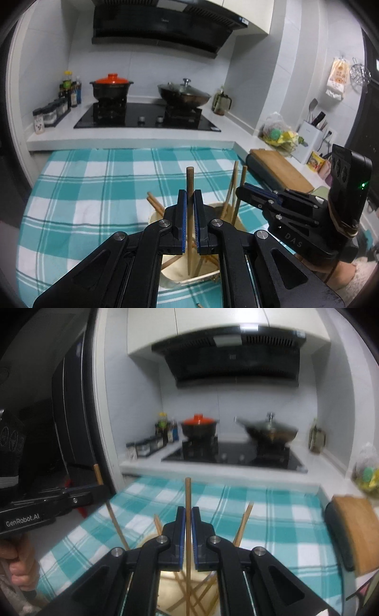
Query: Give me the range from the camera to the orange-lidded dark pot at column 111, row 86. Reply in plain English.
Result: Its depth is about 0.578m.
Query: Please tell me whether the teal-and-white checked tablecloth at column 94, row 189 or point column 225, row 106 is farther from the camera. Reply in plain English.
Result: It's point column 225, row 106.
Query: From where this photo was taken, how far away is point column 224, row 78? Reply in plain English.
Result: Depth: 1.081m.
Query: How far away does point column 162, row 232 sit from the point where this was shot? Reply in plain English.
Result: Approximately 0.070m.
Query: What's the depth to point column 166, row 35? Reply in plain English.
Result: It's about 0.668m away.
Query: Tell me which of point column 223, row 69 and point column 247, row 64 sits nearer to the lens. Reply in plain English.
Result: Closer: point column 247, row 64
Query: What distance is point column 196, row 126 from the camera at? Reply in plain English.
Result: It's roughly 0.754m from the lens.
